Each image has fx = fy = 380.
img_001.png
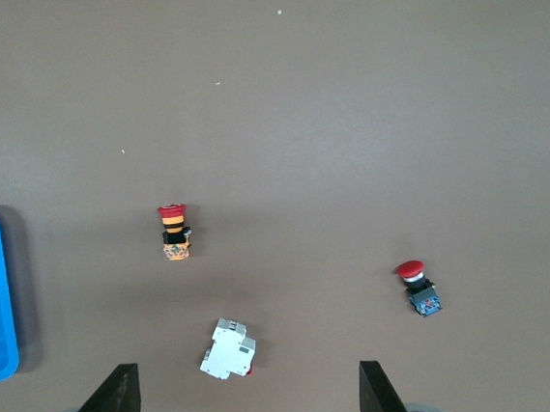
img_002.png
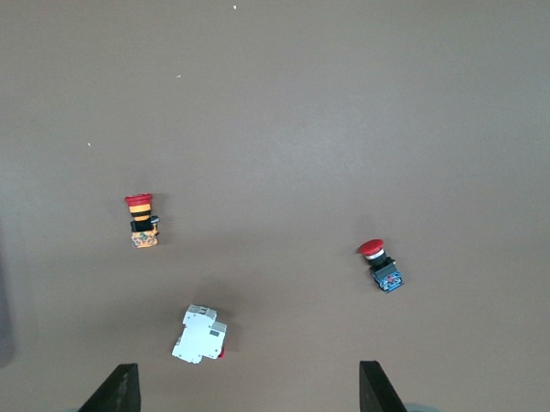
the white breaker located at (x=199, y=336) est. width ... 63 millimeters
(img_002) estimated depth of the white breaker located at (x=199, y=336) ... 558 millimeters
